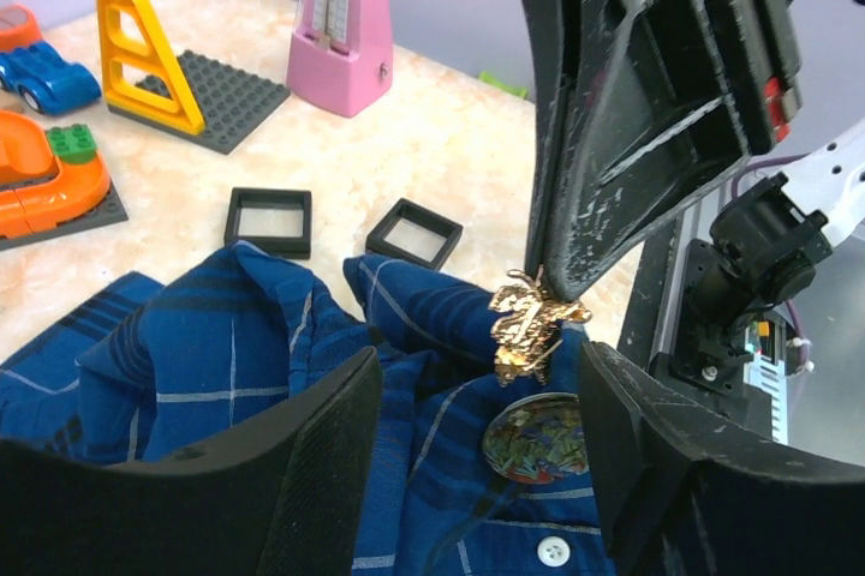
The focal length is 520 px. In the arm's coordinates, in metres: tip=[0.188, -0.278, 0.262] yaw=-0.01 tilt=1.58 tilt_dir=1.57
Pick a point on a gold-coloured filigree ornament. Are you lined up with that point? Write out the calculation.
Gold-coloured filigree ornament: pixel (524, 330)
Going straight down, the gripper lands at: (461, 422)
Offset right in the picture ≈ 0.011 m
Offset up in the picture ≈ 0.007 m
Picture right, in the arm's axes = (cos(yaw), sin(yaw)) = (cos(-0.01), sin(-0.01)) = (1.000, -0.010)
Picture up, in the arm's axes = (-sin(yaw), cos(yaw)) = (0.010, 1.000)
Move = offset right * picture right + offset up * picture up = 0.011 * (1.000, -0.010) + 0.007 * (0.010, 1.000) = (0.011, 0.007) m
Goal = tip + move = (0.188, -0.278) + (0.011, 0.007) = (0.199, -0.271) m
Length of the move = sqrt(0.011^2 + 0.007^2) = 0.013 m
Lined up (within 0.02 m)? 0.013 < 0.02, so yes
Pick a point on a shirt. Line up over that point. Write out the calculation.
Shirt: pixel (125, 413)
Going straight down, the gripper lands at: (461, 422)
Offset right in the picture ≈ -0.179 m
Offset up in the picture ≈ 0.058 m
Picture right, in the arm's axes = (cos(yaw), sin(yaw)) = (cos(-0.01), sin(-0.01)) = (1.000, -0.010)
Picture up, in the arm's axes = (-sin(yaw), cos(yaw)) = (0.010, 1.000)
Move = offset right * picture right + offset up * picture up = -0.179 * (1.000, -0.010) + 0.058 * (0.010, 1.000) = (-0.178, 0.060) m
Goal = tip + move = (0.188, -0.278) + (-0.178, 0.060) = (0.010, -0.218) m
Length of the move = sqrt((-0.178)^2 + 0.060^2) = 0.188 m
Lined up already (within 0.02 m)? 0.188 >= 0.02, so no
